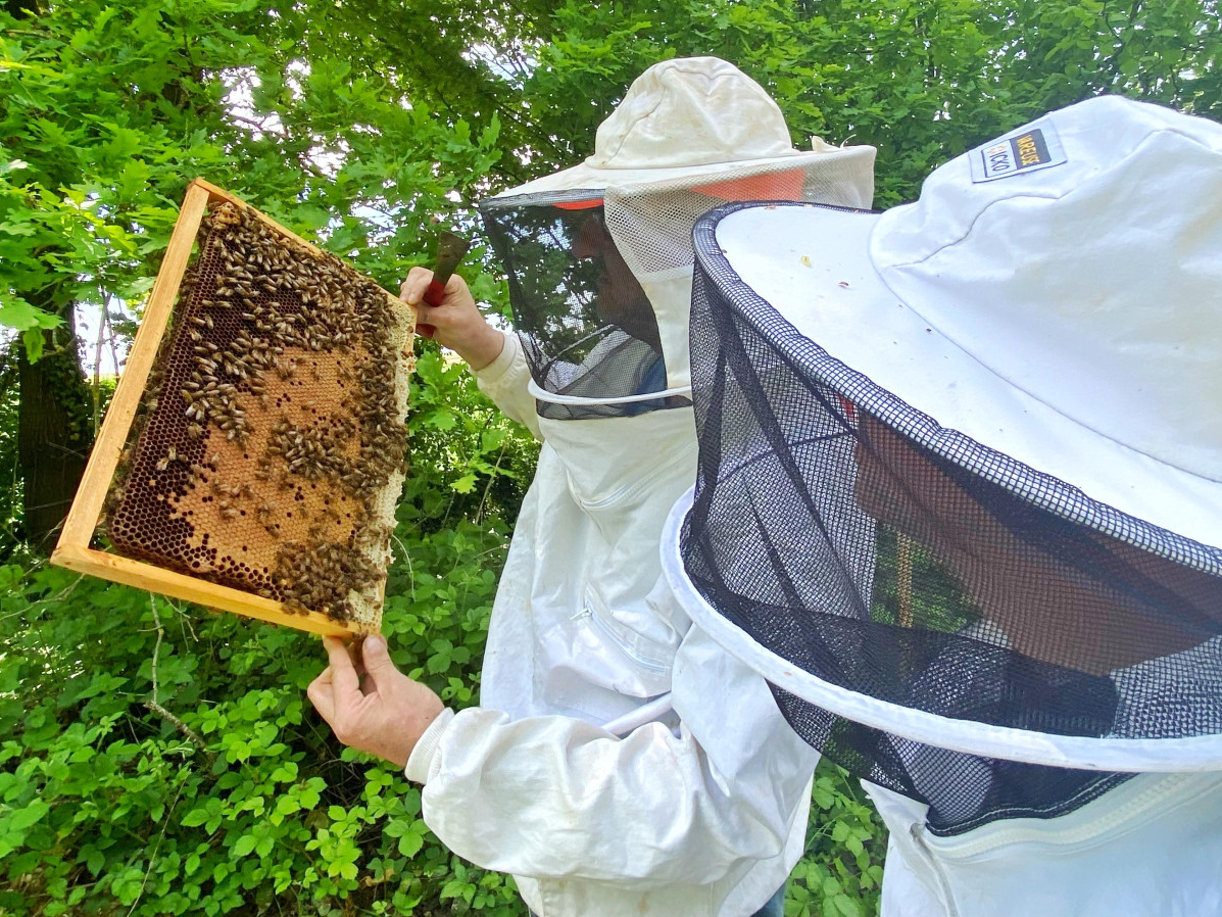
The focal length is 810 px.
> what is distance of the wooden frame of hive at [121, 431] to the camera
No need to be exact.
That's 73 cm.
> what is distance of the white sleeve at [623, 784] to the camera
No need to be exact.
That's 70 cm.
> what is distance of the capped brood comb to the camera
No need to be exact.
That's 86 cm.
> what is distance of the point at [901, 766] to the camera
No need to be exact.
That's 61 cm.
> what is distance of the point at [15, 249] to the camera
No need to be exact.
That's 82 cm.
